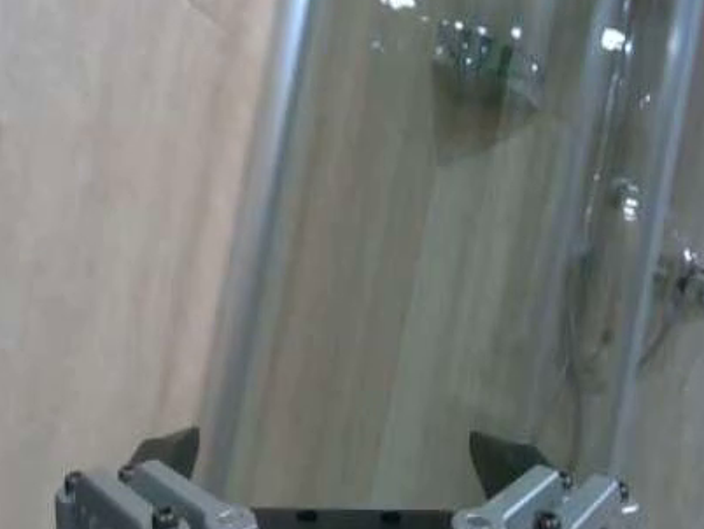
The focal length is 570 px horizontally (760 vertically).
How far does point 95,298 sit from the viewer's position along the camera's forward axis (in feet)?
1.800

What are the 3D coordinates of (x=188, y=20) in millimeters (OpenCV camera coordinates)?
(-175, -196, 595)

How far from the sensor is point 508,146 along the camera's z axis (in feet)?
2.132

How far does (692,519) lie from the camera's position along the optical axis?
1.276 meters

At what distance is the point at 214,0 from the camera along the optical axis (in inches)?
24.70

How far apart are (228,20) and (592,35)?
0.400 metres

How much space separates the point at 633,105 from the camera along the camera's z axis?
24.29 inches

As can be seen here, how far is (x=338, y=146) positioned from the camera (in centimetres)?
72.3

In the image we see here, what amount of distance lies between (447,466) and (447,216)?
0.211m

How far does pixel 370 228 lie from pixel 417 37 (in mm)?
183

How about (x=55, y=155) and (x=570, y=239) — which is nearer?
(x=55, y=155)

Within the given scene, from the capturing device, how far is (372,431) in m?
0.677

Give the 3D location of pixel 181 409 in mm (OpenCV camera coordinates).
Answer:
(-214, 136, 702)

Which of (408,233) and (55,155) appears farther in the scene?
(408,233)

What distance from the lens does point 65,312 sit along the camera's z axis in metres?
0.519

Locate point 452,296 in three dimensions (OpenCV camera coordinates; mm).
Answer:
(113, 27, 657)

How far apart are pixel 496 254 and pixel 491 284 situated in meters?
0.025

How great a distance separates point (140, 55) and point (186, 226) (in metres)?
0.163

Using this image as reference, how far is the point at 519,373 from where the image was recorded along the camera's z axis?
62.3 centimetres

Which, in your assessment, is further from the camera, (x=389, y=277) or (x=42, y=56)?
(x=389, y=277)

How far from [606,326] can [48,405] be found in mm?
553
